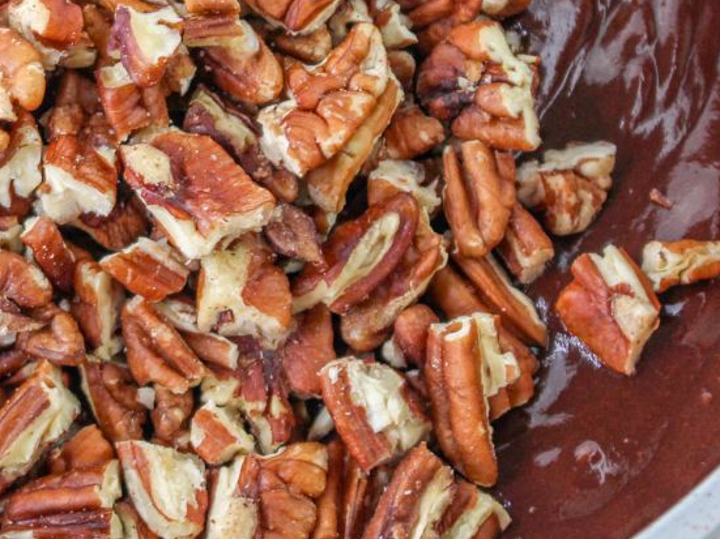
The camera is separated from the light brown pecan at (467, 390) by 9.5 inches.
The range from the camera to the pecan half at (195, 191) is 9.7 inches.
The distance from the camera to the spot at pixel (153, 176) is 9.7 inches.
Measured point to point, the pecan half at (195, 191) and the light brown pecan at (467, 390) are 1.6 inches apart.
The depth of the spot at pixel (646, 373) is 9.7 inches.
The spot at pixel (567, 325) is at a depth of 9.9 inches.
The spot at pixel (575, 135) is at a depth of 10.5 inches.
